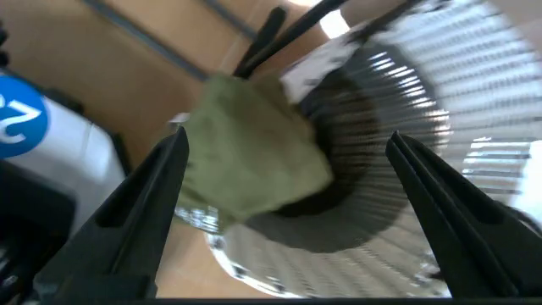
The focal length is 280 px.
proximity winner the surface at (520,176) vs the surface at (268,268): The surface at (268,268).
the surface at (510,51) depth estimate: 0.40 metres.
lens-to-surface at (22,215) distance: 0.35 metres.
Euclidean the surface at (22,215)–the surface at (268,268): 0.32 metres.
